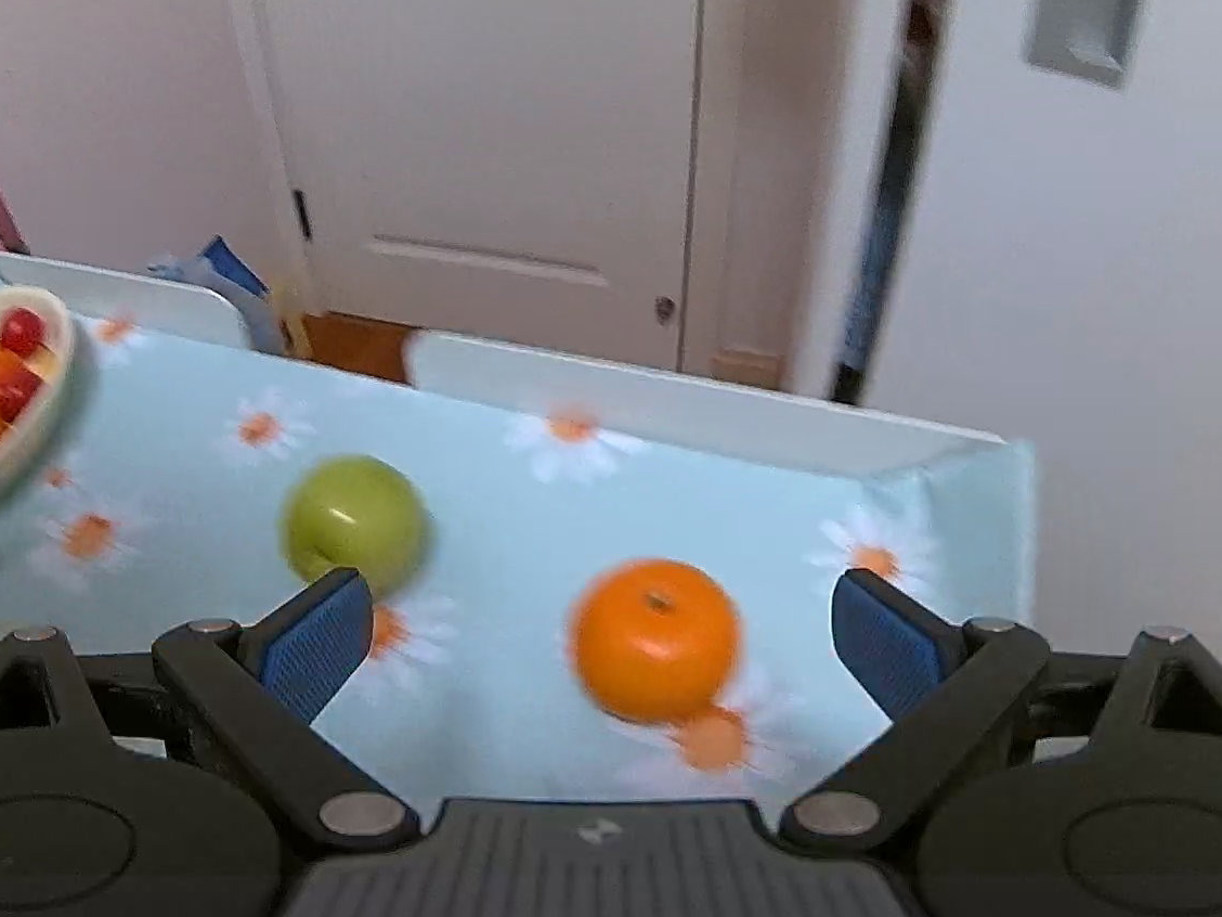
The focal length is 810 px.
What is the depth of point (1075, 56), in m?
0.27
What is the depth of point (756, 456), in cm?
35.2
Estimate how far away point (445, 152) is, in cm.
133.7
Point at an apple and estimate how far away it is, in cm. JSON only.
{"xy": [359, 516], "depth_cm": 28.1}
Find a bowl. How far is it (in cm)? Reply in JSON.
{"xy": [3, 462], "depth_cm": 31.8}
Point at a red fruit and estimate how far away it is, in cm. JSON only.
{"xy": [22, 330], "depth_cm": 39.7}
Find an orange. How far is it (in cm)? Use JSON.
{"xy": [653, 629], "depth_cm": 25.3}
